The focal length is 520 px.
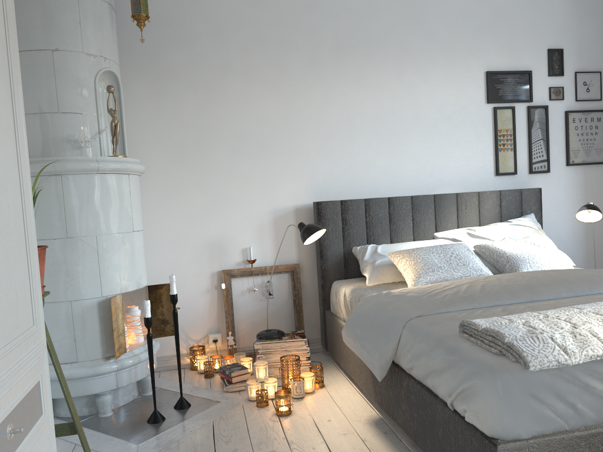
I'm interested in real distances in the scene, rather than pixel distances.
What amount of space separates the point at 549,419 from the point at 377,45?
2819 millimetres

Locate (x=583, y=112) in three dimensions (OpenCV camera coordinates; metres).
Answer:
(2.15, -0.94, 3.98)

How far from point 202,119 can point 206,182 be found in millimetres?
410

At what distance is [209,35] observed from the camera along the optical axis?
342cm

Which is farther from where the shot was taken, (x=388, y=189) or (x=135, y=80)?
(x=388, y=189)

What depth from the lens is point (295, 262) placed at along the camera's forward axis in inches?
142

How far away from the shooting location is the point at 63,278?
8.50ft

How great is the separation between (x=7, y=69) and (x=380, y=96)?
9.61 feet

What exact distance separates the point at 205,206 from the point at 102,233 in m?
0.90

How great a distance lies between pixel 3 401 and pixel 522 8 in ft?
13.6

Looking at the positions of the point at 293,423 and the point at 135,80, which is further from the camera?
the point at 135,80

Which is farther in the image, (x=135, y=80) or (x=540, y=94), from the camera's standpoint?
(x=540, y=94)

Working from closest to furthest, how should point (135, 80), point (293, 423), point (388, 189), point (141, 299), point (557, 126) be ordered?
point (293, 423) < point (141, 299) < point (135, 80) < point (388, 189) < point (557, 126)

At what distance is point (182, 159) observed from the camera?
342 centimetres

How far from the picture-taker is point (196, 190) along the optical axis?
345 centimetres

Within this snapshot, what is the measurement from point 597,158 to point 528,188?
2.08ft

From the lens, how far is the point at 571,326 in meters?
1.71

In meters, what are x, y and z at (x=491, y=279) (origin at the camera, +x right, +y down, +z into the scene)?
(0.94, 0.22, 2.59)

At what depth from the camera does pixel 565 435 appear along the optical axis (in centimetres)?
155

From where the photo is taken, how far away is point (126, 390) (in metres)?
2.87

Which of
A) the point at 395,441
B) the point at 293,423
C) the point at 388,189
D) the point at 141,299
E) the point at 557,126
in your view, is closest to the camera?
the point at 395,441

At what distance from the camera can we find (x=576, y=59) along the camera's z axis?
13.0 feet

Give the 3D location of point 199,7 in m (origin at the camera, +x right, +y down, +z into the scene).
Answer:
(-0.66, -1.48, 3.40)
